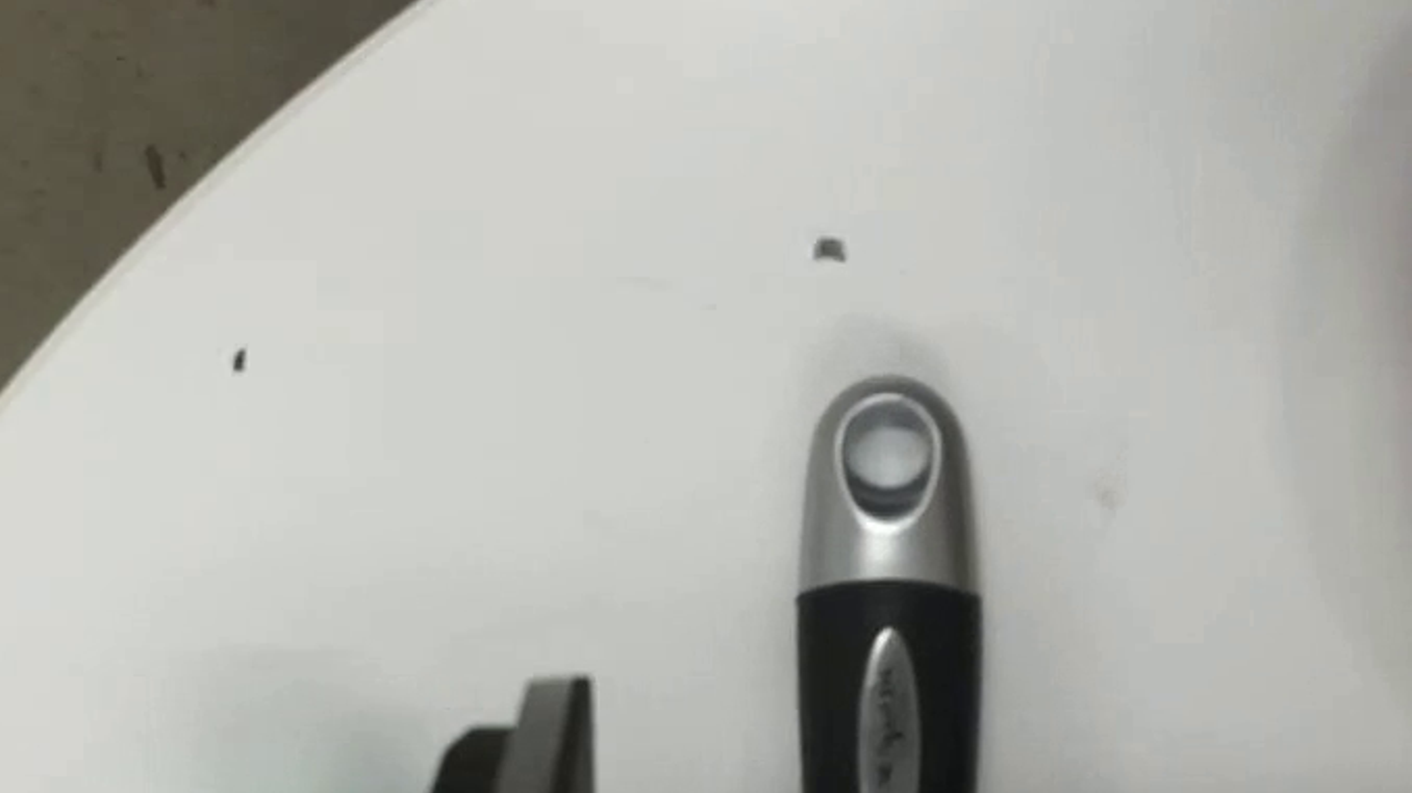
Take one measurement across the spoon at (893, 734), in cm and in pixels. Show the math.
Physical size ≈ 2.6 cm
Endpoints: (802, 734), (975, 734)
Size in pixels = 975 − 802 = 173 px
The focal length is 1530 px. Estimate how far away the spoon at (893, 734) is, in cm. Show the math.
Distance = focal length × physical size ÷ size in pixels = 1530 × 2.6 ÷ 173 = 23.0 cm
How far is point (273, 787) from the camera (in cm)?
27.5
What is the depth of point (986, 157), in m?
0.241
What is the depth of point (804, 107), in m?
0.244
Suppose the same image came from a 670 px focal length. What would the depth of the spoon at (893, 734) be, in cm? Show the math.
Distance = focal length × physical size ÷ size in pixels = 670 × 2.6 ÷ 173 = 10.1 cm
